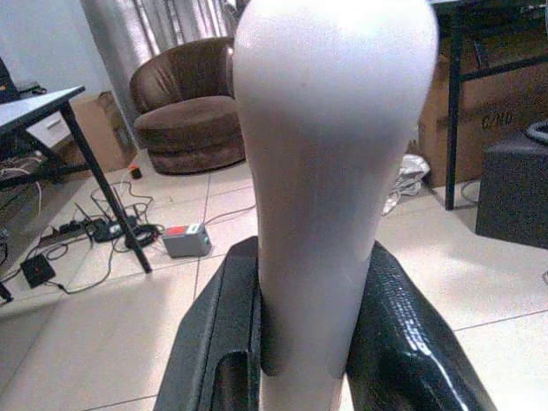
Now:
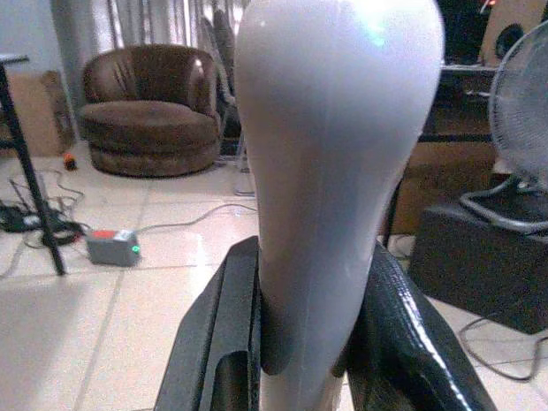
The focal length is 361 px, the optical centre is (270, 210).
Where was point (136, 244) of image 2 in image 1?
[206, 235]
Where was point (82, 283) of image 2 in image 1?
[166, 276]
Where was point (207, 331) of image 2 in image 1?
on the gripper
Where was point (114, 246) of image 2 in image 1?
[187, 239]
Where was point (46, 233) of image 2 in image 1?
[128, 238]
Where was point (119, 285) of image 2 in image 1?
[197, 273]
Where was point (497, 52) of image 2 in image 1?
out of view
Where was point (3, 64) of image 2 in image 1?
[67, 98]
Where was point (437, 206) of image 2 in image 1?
[500, 144]
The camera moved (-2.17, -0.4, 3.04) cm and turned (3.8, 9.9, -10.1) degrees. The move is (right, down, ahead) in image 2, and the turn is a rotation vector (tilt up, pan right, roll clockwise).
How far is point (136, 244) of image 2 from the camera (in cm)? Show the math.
In image 1: (206, 235)
Lens distortion: small
Without the rotation = (206, 235) rotated by (-3.8, -9.9, 10.1) degrees = (133, 243)
Disparity in x = 133 - 136 = -3 px, too small to triangulate
Depth by eye ≈ 120.3 cm
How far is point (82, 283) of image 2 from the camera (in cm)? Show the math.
In image 1: (166, 276)
Lens distortion: small
Without the rotation = (166, 276) rotated by (-3.8, -9.9, 10.1) degrees = (79, 280)
Disparity in x = 79 - 82 = -3 px, too small to triangulate
Depth by eye ≈ 110.1 cm
